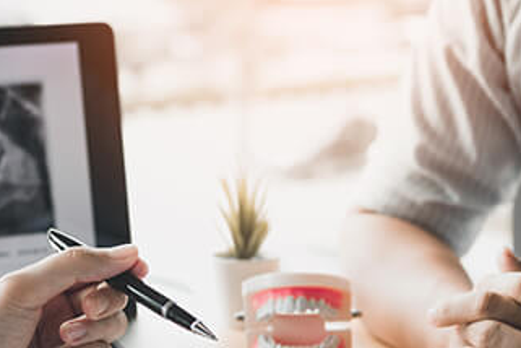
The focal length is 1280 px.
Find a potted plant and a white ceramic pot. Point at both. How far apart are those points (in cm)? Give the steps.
Potted plant: at (242, 241), depth ≈ 121.6 cm
White ceramic pot: at (234, 282), depth ≈ 120.4 cm
Offset in the image plane ≈ 4.0 cm
Depth offset = 121.6 - 120.4 = 1.2 cm
Straight-line distance = √(offset in the image plane² + depth offset²) = √(4.0² + 1.2²) = 4.2 cm
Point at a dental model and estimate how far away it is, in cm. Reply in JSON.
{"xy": [297, 330], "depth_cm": 104.8}
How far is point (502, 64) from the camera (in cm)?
127.7
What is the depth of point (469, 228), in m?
1.320
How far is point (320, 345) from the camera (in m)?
1.042
